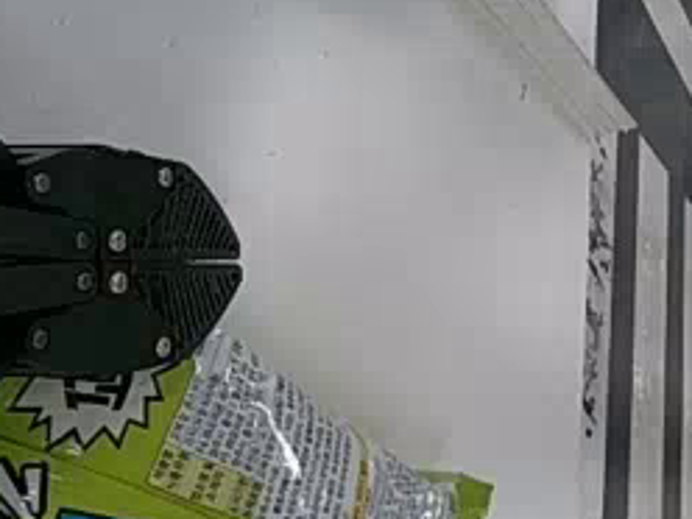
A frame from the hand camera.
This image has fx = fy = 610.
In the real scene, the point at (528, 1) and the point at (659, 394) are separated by 3.21 m, point to point.
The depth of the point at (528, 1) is 0.39 m.
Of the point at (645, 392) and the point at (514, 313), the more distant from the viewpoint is the point at (645, 392).
